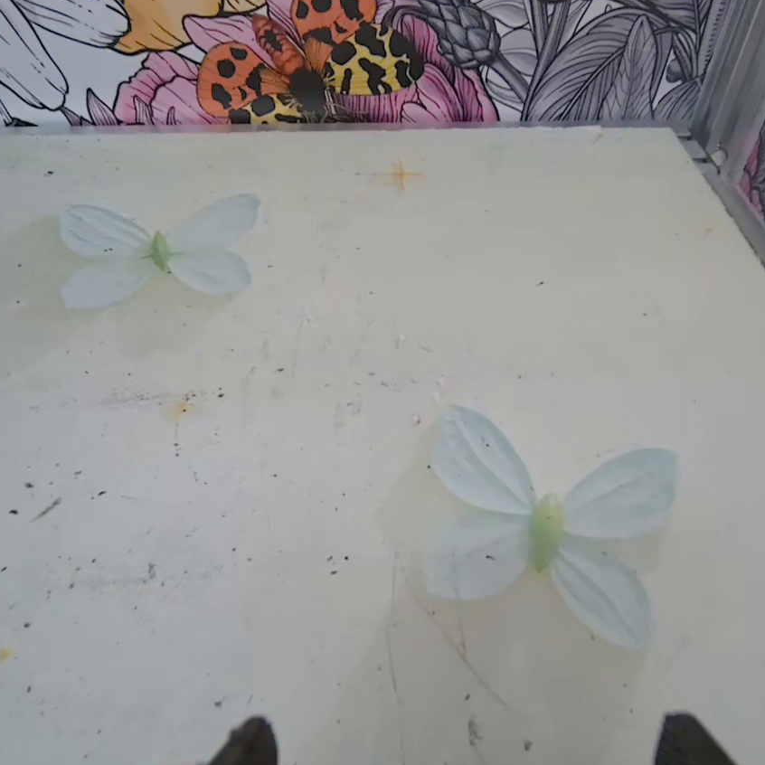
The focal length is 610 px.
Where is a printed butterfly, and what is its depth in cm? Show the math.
Pixel: (349, 56)
Edges: (229, 120), (374, 22)
Span in the image = √((374 − 229)² + (120 − 22)²) = 175 px
Actual span ≈ 12.0 cm
Depth = focal length × actual span ÷ span in the image = 610 × 12.0 ÷ 175 = 41.8 cm
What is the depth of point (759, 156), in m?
0.458
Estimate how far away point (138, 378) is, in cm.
26.7
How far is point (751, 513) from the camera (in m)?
0.248
